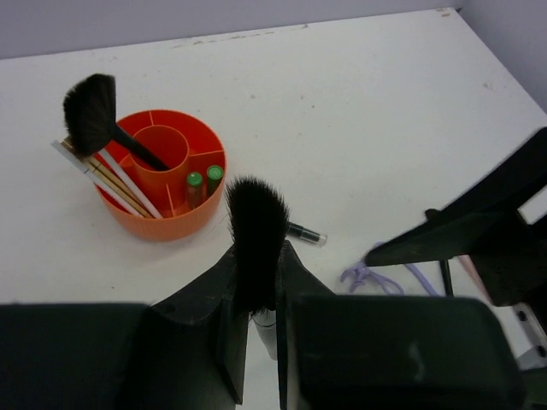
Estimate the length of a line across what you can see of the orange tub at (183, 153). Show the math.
Real size ≈ 16.1 cm
Edges: (147, 239), (178, 111)
Size in the image = sqrt((178 - 147)^2 + (239 - 111)^2) = 132 px
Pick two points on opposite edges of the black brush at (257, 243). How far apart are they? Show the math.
Real size ≈ 1.6 cm
Edges: (234, 246), (283, 241)
Size in the image = sqrt((283 - 234)^2 + (246 - 241)^2) = 49 px
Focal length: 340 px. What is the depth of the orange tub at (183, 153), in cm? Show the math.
Depth = focal length * real size / size in the image = 340 * 16.1 / 132 = 41.5 cm
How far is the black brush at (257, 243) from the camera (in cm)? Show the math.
Depth = focal length * real size / size in the image = 340 * 1.6 / 49 = 11.1 cm
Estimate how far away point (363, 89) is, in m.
0.641
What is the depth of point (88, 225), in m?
0.424
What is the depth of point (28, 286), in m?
0.380
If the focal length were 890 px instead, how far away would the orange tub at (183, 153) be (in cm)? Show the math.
Depth = focal length * real size / size in the image = 890 * 16.1 / 132 = 108.6 cm
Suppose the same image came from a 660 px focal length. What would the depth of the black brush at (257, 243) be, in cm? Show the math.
Depth = focal length * real size / size in the image = 660 * 1.6 / 49 = 21.6 cm
